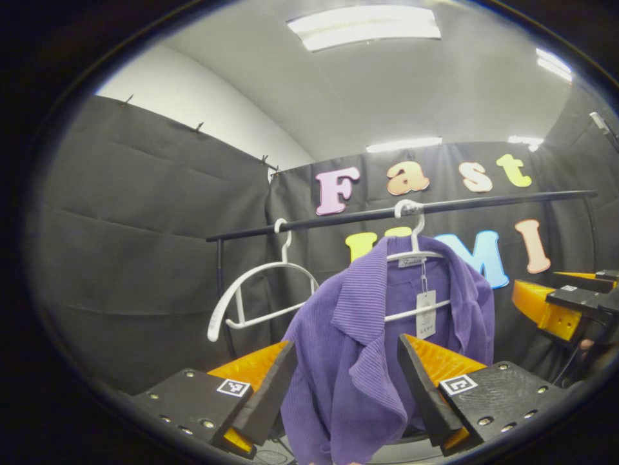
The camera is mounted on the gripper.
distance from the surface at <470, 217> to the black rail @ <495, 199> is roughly 26.8 inches
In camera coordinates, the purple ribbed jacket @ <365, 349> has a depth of 7.4 inches.
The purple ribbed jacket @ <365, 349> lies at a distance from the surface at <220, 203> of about 47.4 inches.
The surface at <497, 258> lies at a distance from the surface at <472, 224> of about 9.1 inches.
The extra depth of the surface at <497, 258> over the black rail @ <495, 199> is 14.9 inches.
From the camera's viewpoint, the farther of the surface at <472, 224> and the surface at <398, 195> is the surface at <398, 195>.
